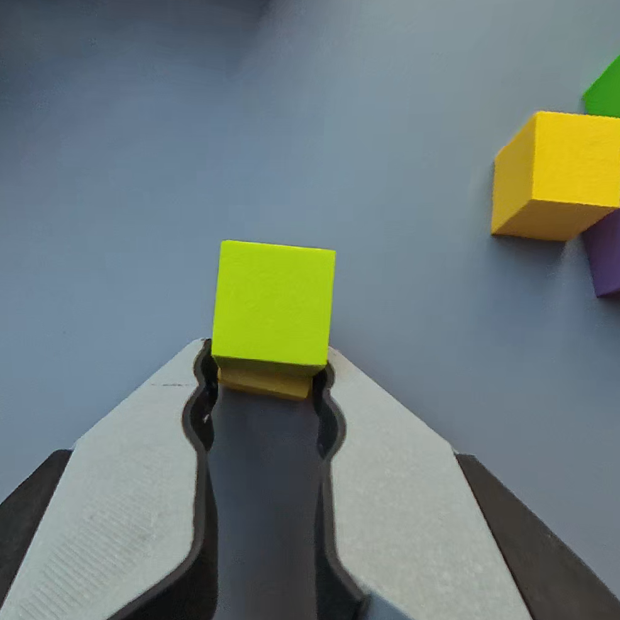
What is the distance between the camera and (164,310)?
0.519 feet

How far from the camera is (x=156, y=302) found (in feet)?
0.52

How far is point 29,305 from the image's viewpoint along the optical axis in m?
0.15

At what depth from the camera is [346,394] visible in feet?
0.36

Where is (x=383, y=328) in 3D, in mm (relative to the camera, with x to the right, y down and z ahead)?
(22, 8, 165)

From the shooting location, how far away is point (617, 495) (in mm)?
162

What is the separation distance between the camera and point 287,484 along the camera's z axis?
15.0cm

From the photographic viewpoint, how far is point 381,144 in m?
0.18

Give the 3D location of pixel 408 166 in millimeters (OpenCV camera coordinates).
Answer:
(30, -43, 179)

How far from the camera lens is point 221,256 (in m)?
0.11

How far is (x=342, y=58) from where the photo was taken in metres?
0.18

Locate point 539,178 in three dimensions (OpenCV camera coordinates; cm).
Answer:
(6.1, -3.3, 15.4)
